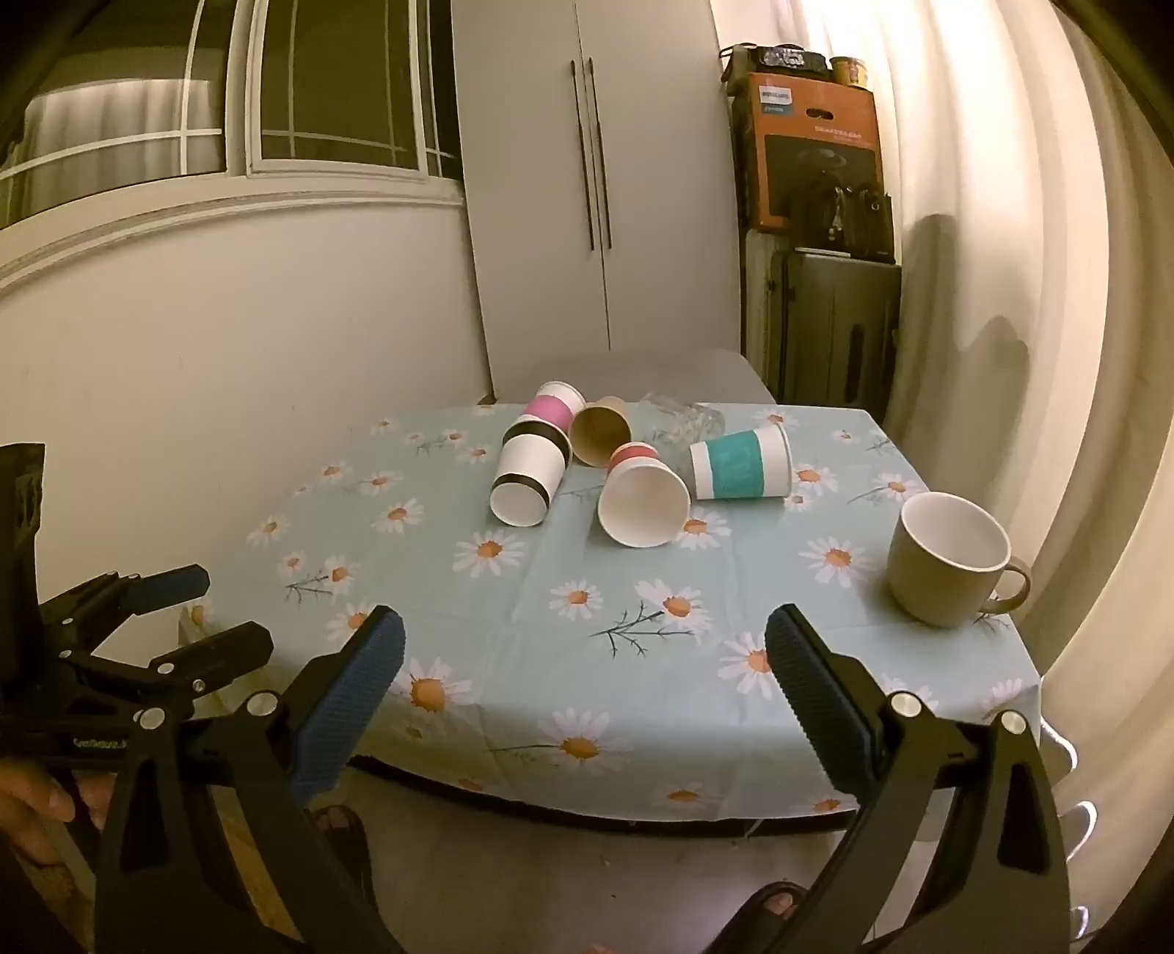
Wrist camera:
From the camera's view, does putting your hand on the right side of the beige mug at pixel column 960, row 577 and pushing move the beige mug toward the teal-banded cup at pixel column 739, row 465?
yes

If I'm looking into the lens and want the teal-banded cup moved next to the beige mug, do I move it to my right or left?
left

For a time-of-flight sensor at the lens, would the beige mug or the teal-banded cup return its echo later? Answer the beige mug or the teal-banded cup.
the teal-banded cup

Does the teal-banded cup fail to be farther from the camera than the beige mug?
no

